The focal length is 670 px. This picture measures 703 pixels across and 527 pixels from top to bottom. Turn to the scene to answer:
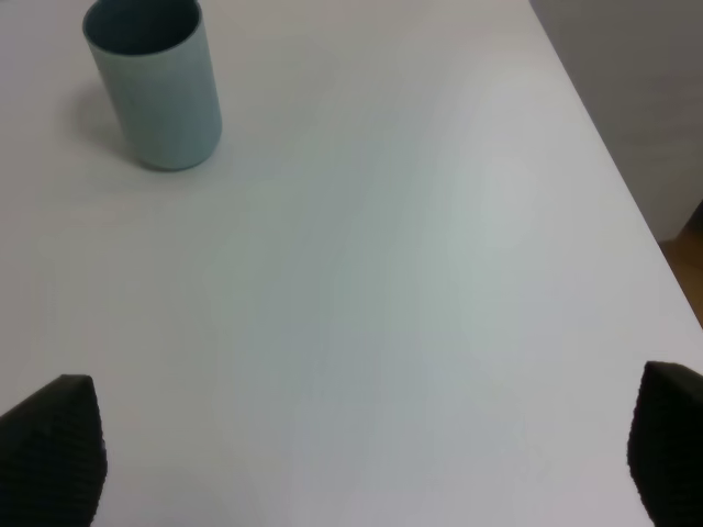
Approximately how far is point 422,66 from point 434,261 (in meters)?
0.208

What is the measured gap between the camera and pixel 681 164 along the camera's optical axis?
1.099 m

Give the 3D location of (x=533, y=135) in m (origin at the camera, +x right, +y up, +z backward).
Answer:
(0.138, 0.099, -0.517)

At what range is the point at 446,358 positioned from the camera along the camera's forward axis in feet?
1.286

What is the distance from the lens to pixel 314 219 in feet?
1.491

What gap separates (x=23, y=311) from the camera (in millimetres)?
395

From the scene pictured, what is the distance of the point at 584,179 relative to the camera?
0.490 m

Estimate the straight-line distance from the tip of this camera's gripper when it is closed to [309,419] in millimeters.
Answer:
251

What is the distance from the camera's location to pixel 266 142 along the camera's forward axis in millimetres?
498

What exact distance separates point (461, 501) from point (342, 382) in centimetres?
8.9

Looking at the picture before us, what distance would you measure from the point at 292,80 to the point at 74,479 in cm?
47.3

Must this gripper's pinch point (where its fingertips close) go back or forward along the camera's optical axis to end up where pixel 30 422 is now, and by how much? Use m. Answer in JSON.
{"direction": "back", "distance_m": 0.022}

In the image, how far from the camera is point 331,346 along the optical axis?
1.289 ft

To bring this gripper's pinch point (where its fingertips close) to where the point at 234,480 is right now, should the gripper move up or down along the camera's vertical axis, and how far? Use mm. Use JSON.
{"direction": "down", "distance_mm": 80}

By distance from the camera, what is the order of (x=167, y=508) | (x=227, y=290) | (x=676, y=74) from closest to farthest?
1. (x=167, y=508)
2. (x=227, y=290)
3. (x=676, y=74)

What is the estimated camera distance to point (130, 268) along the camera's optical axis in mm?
420

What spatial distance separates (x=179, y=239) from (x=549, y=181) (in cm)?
26.4

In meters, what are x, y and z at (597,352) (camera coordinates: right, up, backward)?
(0.144, -0.053, -0.400)

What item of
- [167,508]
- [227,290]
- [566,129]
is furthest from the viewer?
[566,129]

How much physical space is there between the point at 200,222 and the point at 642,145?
831mm

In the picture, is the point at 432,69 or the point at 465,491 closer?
the point at 465,491

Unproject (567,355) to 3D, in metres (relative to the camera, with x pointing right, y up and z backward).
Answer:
(0.126, -0.054, -0.398)

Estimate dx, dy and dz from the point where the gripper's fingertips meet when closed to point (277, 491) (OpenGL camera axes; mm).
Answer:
(-41, -84, -219)

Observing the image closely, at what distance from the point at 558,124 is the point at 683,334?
196 mm

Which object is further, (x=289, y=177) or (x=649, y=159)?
(x=649, y=159)

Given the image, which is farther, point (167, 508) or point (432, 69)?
point (432, 69)

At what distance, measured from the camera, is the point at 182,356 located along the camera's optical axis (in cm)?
38.3
